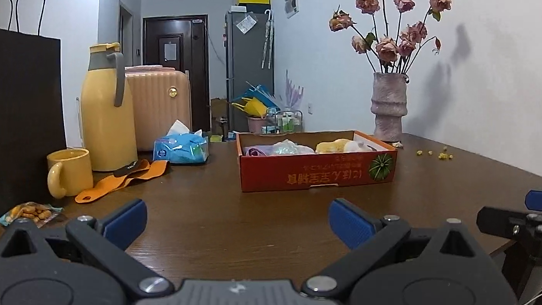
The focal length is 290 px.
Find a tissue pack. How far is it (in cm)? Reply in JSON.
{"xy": [183, 148], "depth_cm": 68.3}
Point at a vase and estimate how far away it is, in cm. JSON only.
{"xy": [388, 108], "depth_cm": 85.8}
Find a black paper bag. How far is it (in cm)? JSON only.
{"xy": [10, 120], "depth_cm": 36.5}
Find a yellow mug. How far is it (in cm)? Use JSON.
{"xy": [70, 172], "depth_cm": 46.6}
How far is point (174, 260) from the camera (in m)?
0.307
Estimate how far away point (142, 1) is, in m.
4.502
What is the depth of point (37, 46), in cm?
44.6
